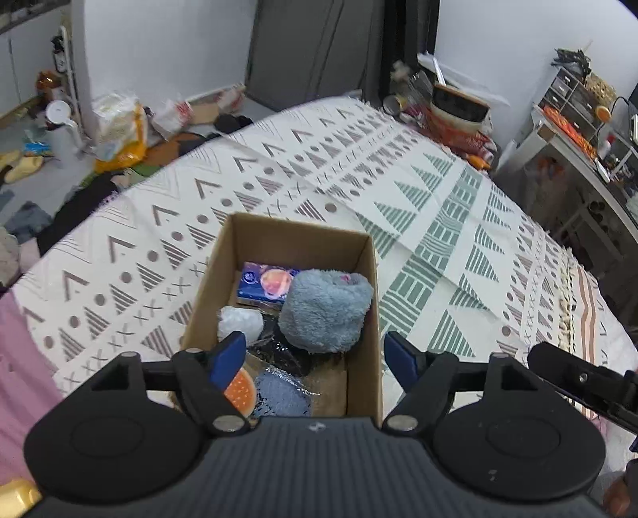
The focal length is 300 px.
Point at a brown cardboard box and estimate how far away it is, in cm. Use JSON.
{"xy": [247, 238], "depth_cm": 31.7}
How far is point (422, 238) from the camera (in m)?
0.46
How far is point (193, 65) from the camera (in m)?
1.09
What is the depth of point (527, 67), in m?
0.65
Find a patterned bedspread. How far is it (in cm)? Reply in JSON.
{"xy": [473, 279], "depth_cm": 41.3}
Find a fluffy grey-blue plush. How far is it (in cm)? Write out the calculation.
Position in the image: (324, 310)
Endpoints: (286, 296), (362, 322)
Apparent size = √((362 - 286)² + (322 - 296)²) = 80 px
True size ≈ 6.6 cm
Depth = focal length · true size / apparent size = 300 · 6.6 / 80 = 24.8 cm
